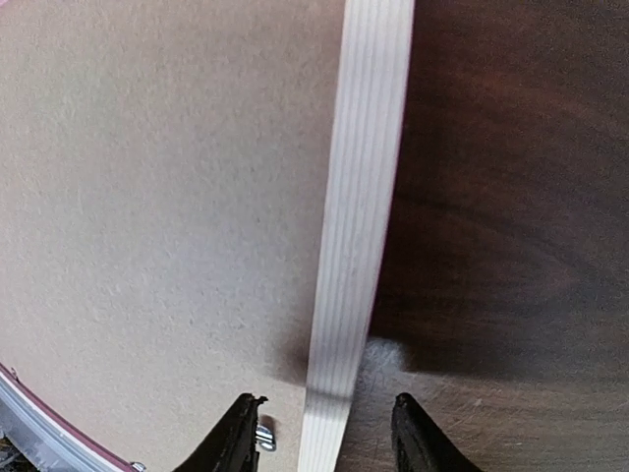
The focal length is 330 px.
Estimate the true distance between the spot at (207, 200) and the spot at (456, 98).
Around 7.7 centimeters.
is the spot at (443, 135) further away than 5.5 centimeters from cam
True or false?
True.
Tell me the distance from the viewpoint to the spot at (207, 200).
Around 9.9 centimeters.
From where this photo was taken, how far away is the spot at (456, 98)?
Around 7.5 centimeters.
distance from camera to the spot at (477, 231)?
Around 8.4 centimeters.
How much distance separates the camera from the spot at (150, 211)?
Around 10.6 centimeters.
